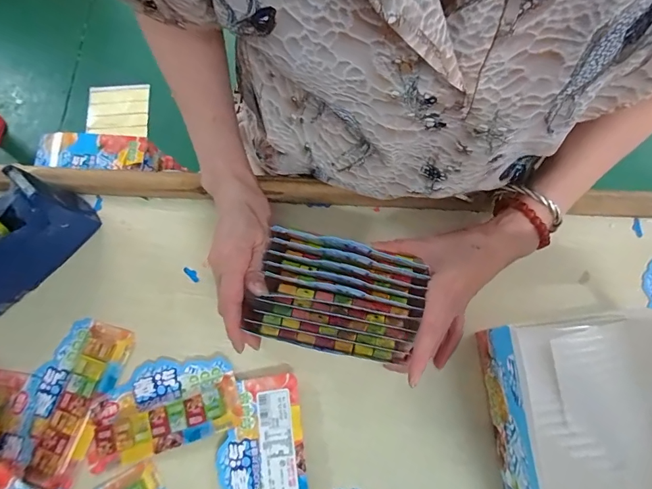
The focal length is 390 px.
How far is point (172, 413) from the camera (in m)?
0.353
